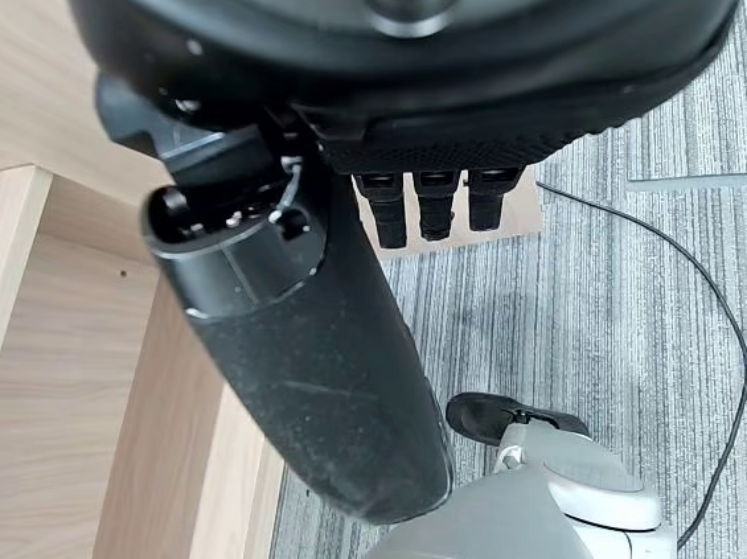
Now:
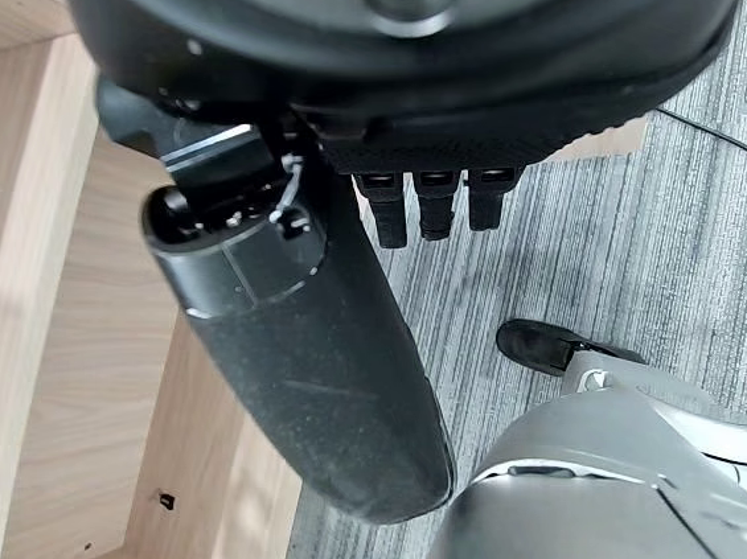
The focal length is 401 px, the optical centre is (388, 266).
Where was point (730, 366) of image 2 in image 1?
[660, 421]
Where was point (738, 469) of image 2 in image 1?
[630, 537]
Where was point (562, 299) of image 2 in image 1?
[502, 368]
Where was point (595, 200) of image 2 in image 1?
[517, 273]
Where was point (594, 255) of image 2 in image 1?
[524, 324]
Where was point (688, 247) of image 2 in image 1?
[602, 311]
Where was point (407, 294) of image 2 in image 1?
hidden
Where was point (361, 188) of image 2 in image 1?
on the gripper
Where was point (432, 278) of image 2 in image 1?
hidden
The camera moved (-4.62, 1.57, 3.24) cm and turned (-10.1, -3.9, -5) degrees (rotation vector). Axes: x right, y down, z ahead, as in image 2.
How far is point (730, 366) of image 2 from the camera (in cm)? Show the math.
Match in image 1: (660, 421)
Lens distortion: small
Corrected for the turn = (660, 421) rotated by (10.1, 3.9, 5) degrees = (673, 373)
Disparity in x = 673 − 730 = -57 px
Pixels from centre = 673 − 388 = 285 px
Depth = (focal length × move right − pixels from centre × move ahead) / disparity = (401 × (-4.62) − 285 × 3.24) / (-57) = (-1852.62 − 923.4) / (-57) = -2776.02 / (-57) = 48.7 cm
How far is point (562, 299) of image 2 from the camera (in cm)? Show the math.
Match in image 1: (502, 368)
Lens distortion: small
Corrected for the turn = (502, 368) rotated by (10.1, 3.9, 5) degrees = (522, 307)
Disparity in x = 522 − 562 = -40 px
Pixels from centre = 522 − 388 = 134 px
Depth = (focal length × move right − pixels from centre × move ahead) / disparity = (401 × (-4.62) − 134 × 3.24) / (-40) = (-1852.62 − 434.16) / (-40) = -2286.78 / (-40) = 57.2 cm
